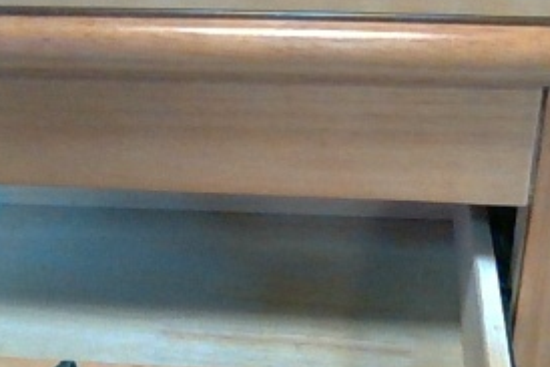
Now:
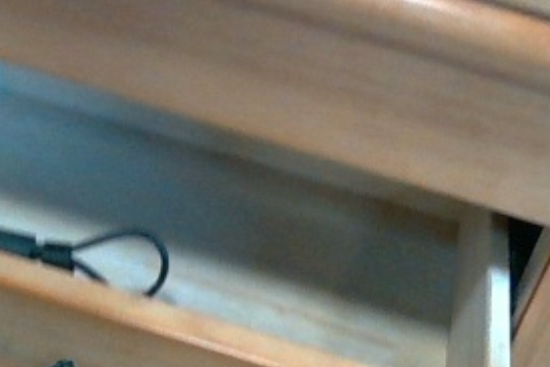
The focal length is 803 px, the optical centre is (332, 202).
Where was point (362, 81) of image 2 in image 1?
[304, 119]
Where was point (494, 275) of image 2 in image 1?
[481, 264]
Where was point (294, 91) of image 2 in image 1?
[246, 144]
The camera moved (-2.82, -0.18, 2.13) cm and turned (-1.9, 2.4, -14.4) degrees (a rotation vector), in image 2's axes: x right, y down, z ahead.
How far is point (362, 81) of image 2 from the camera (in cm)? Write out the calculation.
In image 1: (304, 119)
Lens distortion: small
With the camera's turn undone = (304, 119) rotated by (1.9, -2.4, 14.4) degrees = (295, 83)
Disparity in x = 295 − 362 = -67 px
Pixels from centre = 295 − 332 = -37 px
Depth = (focal length × move right − pixels from centre × move ahead) ÷ disparity = (803 × (-2.82) − (-37) × 2.13) ÷ (-67) = (-2264.46 − (-78.81)) ÷ (-67) = -2185.65 ÷ (-67) = 32.6 cm
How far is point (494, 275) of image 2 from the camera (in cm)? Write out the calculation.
In image 1: (481, 264)
Lens distortion: small
With the camera's turn undone = (481, 264) rotated by (1.9, -2.4, 14.4) degrees = (430, 268)
Disparity in x = 430 − 494 = -64 px
Pixels from centre = 430 − 332 = 98 px
Depth = (focal length × move right − pixels from centre × move ahead) ÷ disparity = (803 × (-2.82) − 98 × 2.13) ÷ (-64) = (-2264.46 − 208.74) ÷ (-64) = -2473.2 ÷ (-64) = 38.6 cm
